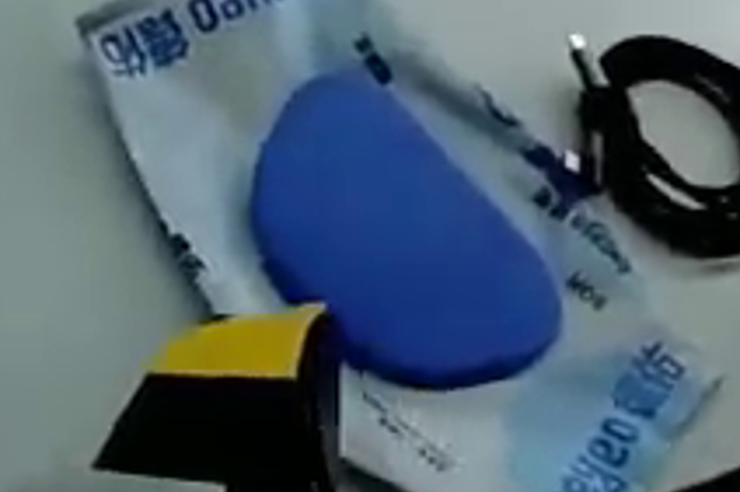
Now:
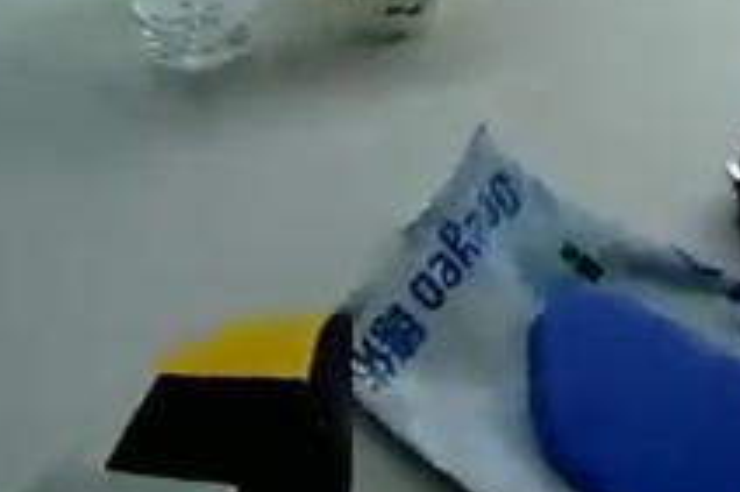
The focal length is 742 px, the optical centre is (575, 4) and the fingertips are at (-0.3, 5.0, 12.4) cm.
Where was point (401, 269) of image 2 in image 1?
out of view
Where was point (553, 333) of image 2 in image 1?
[311, 105]
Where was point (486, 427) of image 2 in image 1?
[206, 160]
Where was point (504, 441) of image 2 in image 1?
[215, 179]
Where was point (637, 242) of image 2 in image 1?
[436, 63]
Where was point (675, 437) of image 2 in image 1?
[393, 253]
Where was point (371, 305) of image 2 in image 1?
[147, 4]
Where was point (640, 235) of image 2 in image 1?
[444, 60]
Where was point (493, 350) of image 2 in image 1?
[249, 98]
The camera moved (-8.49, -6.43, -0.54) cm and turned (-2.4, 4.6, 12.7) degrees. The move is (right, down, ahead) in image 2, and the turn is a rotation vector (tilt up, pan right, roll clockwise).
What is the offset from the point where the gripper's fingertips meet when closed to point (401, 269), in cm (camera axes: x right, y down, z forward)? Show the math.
Match in image 1: out of view, so can't triangulate
Estimated depth ≈ 20.7 cm
Right of the camera ≈ -5.2 cm
Down from the camera ≈ 7.9 cm
From the fingertips = (right, down, depth) - fingertips = (-5.2, 7.9, 20.7) - (-0.3, 5.0, 12.4) = (-4.9, 2.9, 8.3) cm
If I closed now, would that point be between the fingertips? no
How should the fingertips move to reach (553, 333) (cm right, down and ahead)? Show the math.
Match in image 1: (311, 105)
Lens distortion: large, but it mostly cancels out here
Without the rotation = (311, 105) rotated by (2.4, -4.6, -12.7) degrees = (271, 140)
Parallax in x = 271 - 553 = -282 px
Pixels from centre = 271 - 575 = -304 px
Depth = (focal length * move right - pixels from centre * move ahead) / parallax = (742 * (-8.49) - (-304) * (-0.54)) / (-282) = (-6299.58 - 164.16) / (-282) = -6463.74 / (-282) = 22.9 cm
Right of the camera ≈ -0.8 cm
Down from the camera ≈ 10.9 cm
From the fingertips = (right, down, depth) - fingertips = (-0.8, 10.9, 22.9) - (-0.3, 5.0, 12.4) = (-0.5, 5.9, 10.5) cm
If I closed now, would that point be between the fingertips? no
